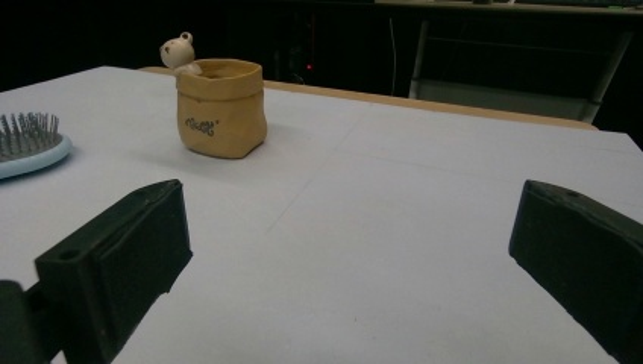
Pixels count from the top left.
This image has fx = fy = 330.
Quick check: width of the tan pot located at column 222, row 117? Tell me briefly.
roughly 0.078 m
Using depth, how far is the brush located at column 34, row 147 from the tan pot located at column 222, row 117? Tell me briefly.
Just about 0.166 m.
